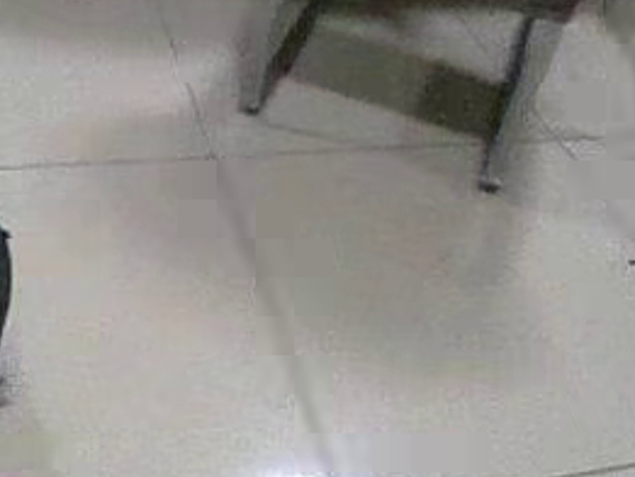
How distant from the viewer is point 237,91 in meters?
1.42

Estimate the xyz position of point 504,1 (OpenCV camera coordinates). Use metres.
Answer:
(0.216, -0.275, 1.156)

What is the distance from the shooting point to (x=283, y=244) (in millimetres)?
1204

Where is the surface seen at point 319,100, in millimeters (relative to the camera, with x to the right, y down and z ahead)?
(2, -198, 1435)

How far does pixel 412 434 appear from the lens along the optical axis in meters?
1.04

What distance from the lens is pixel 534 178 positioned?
4.552 feet

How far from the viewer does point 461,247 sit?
1.26 meters

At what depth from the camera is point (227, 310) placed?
1.11 meters

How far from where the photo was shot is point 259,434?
100.5 cm

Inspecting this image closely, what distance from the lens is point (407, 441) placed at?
3.386 ft

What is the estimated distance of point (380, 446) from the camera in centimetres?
102.1
